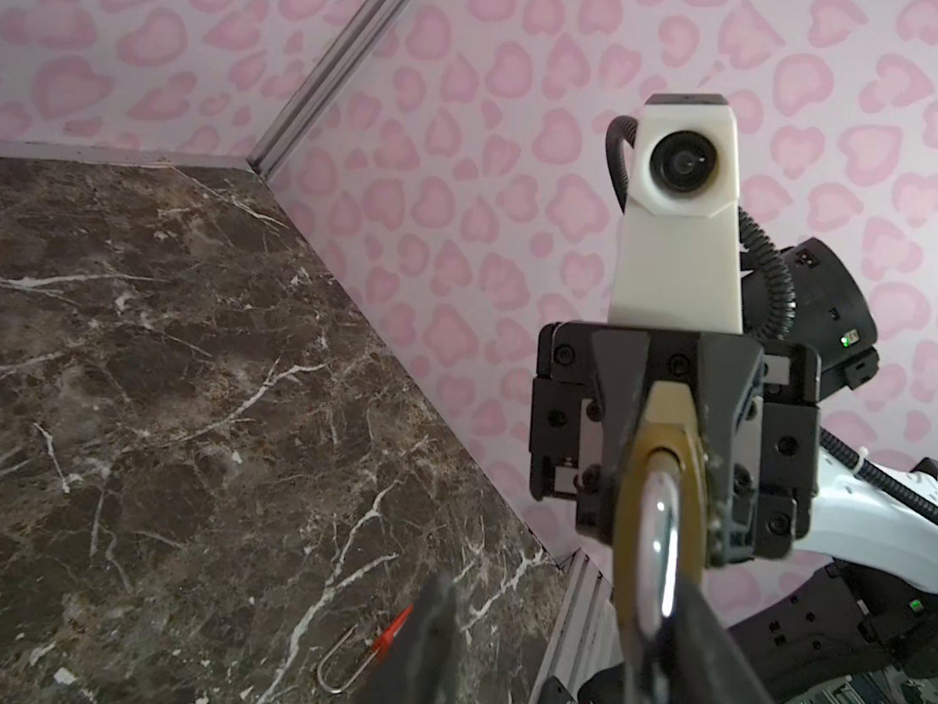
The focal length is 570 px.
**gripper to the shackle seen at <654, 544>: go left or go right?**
From what I can see, right.

